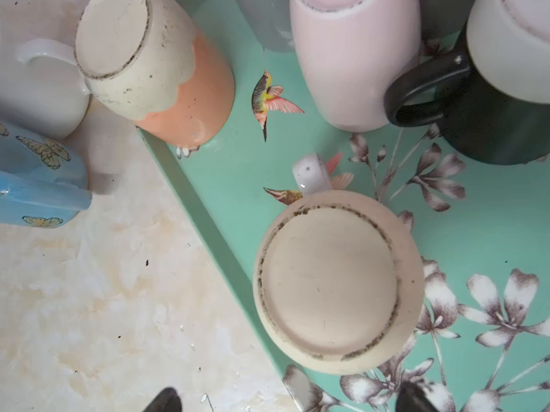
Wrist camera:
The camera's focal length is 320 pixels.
Input: Straight-line distance from the fingertips of the gripper to the cream mug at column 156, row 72: greater than 40 cm? Reply YES or NO.
Output: NO
Input: In the picture, would the cream mug be moved right or left to get to the handle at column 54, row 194?
Output: left
Input: Does the cream mug need to move down or up in the image so that it reaches the handle?
Output: down
